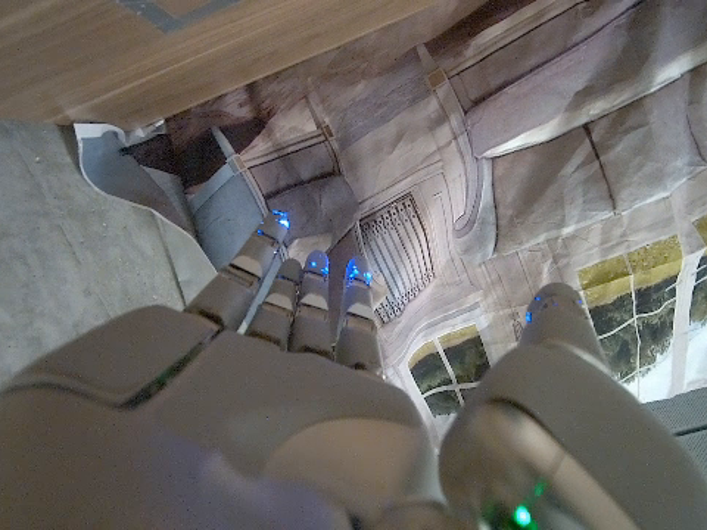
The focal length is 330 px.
Q: What's the camera depth reading for the printed curtain seen at (637, 161), in centimeters? Roughly is fine. Return JSON.
A: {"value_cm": 53}
Q: Which is farther from the spot the photo was taken from, the spot at (150, 68) or the spot at (637, 55)? Return JSON.
A: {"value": "spot at (637, 55)"}
Q: Camera-to-spot at (206, 147) range, in centimeters? Roughly is fine. Return JSON.
A: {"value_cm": 57}
Q: So how much further back is the spot at (417, 367) than the spot at (582, 71), then, in centimeters? Roughly is fine. Return JSON.
A: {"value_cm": 17}
Q: Depth reading at the spot at (607, 340), in centimeters? Roughly is fine. Return JSON.
A: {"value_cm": 60}
Q: Depth estimate for the spot at (606, 225), please. Answer in centimeters. Roughly is fine. Return JSON.
A: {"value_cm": 56}
Q: What is the direct line distance between the spot at (607, 340) and the printed curtain seen at (637, 161), in centimeters? Roughly is fine. Return JSON.
A: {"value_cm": 28}
Q: The spot at (206, 147) from the spot at (417, 367), distance, in centimeters? Roughly is fine. Return JSON.
A: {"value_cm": 57}
